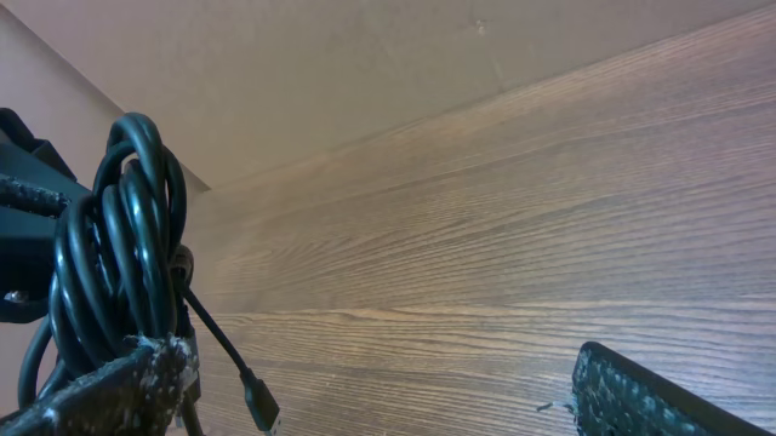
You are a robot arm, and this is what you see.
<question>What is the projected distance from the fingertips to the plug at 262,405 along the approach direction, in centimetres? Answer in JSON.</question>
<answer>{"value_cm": 7.6}</answer>
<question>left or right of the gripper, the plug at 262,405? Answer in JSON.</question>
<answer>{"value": "left"}</answer>
